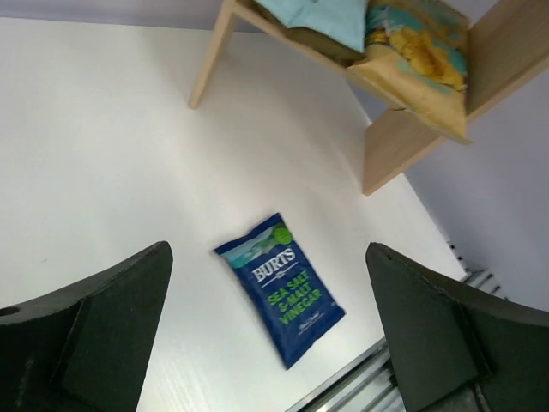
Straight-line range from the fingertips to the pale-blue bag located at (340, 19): 39.1 cm.
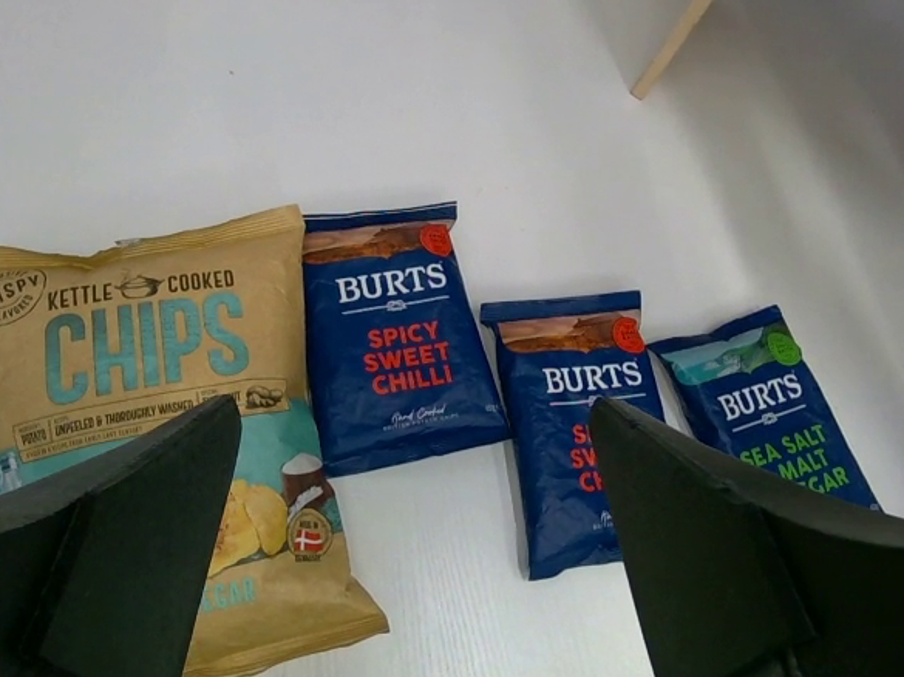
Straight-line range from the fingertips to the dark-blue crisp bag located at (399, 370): 27.0 cm.
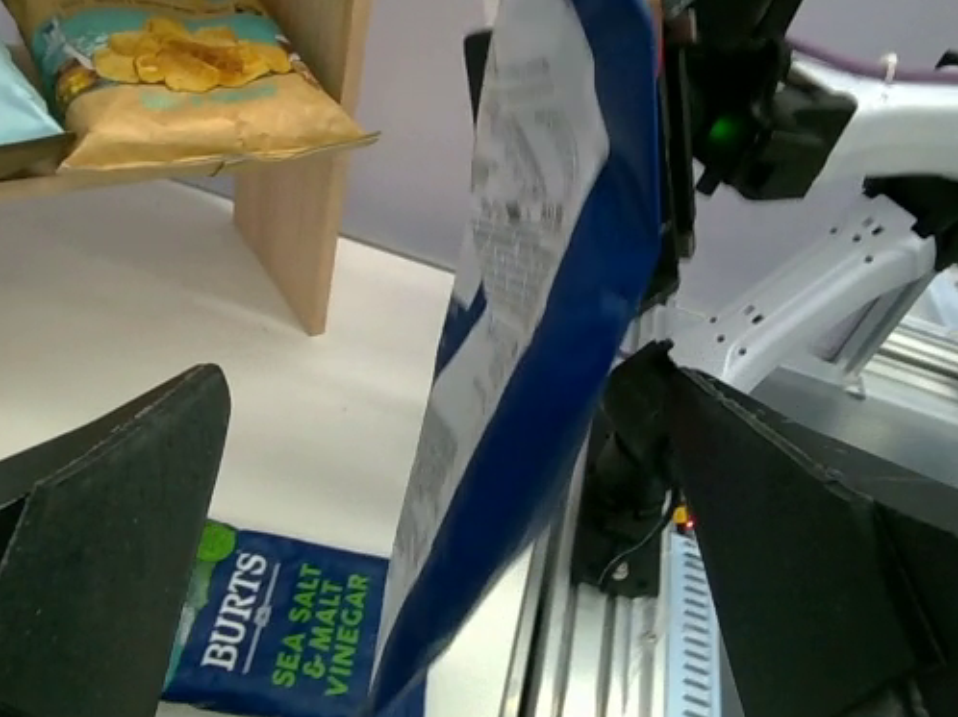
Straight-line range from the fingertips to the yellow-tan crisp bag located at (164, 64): 43.4 cm.
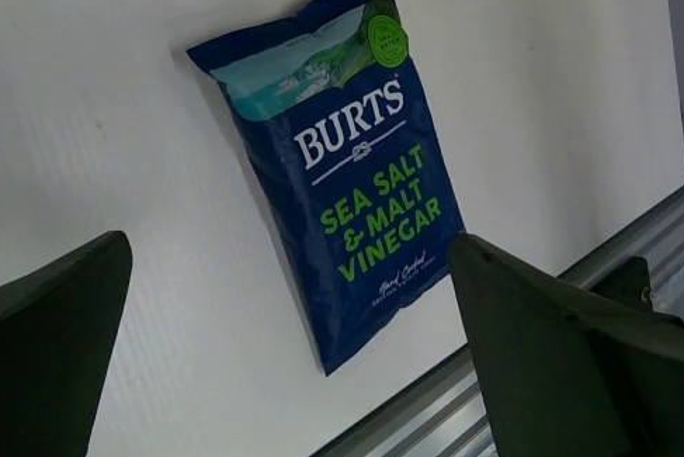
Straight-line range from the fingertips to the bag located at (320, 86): 14.3 cm.
